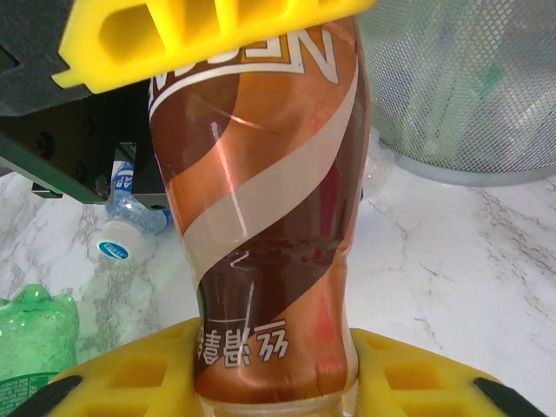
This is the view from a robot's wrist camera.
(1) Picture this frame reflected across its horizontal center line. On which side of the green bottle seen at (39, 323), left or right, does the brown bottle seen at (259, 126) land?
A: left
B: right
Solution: B
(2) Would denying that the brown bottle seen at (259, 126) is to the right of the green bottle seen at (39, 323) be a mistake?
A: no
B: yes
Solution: B
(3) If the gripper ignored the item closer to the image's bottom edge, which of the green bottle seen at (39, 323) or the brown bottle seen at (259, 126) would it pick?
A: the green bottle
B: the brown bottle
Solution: B
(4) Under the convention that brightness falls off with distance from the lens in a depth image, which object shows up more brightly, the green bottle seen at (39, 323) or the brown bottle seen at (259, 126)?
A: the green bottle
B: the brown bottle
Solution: B
